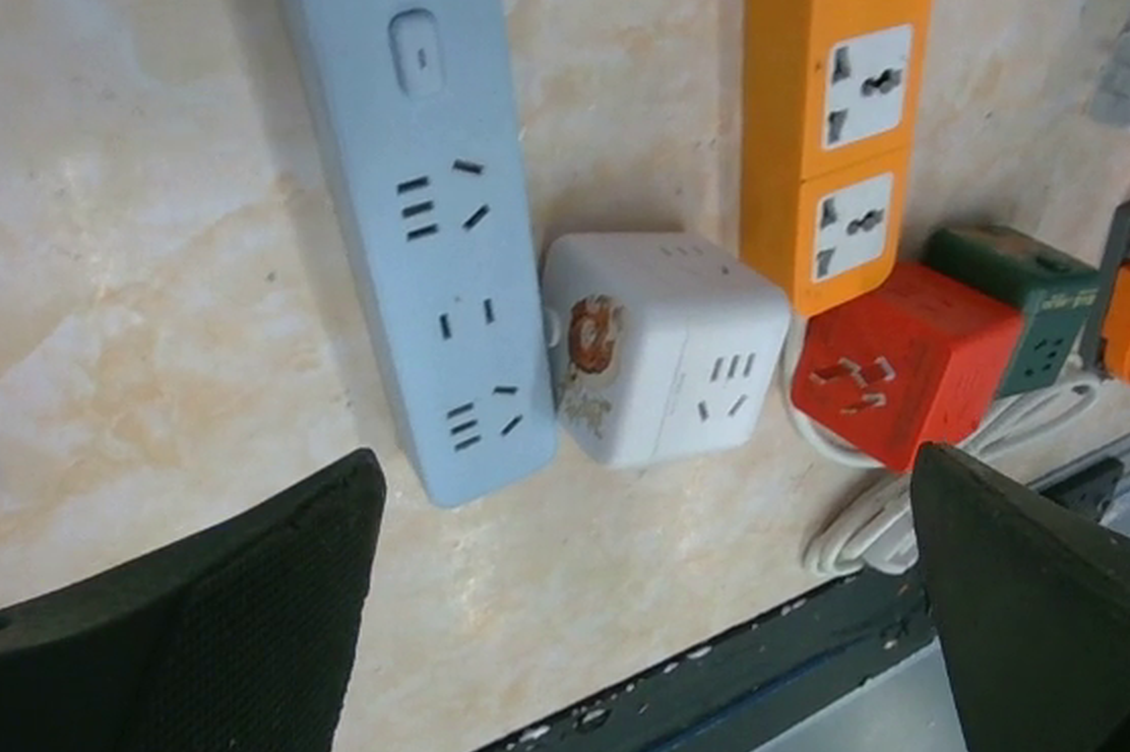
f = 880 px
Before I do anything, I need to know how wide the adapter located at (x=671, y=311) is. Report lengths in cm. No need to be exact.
7

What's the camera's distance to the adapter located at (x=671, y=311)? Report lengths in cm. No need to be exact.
24

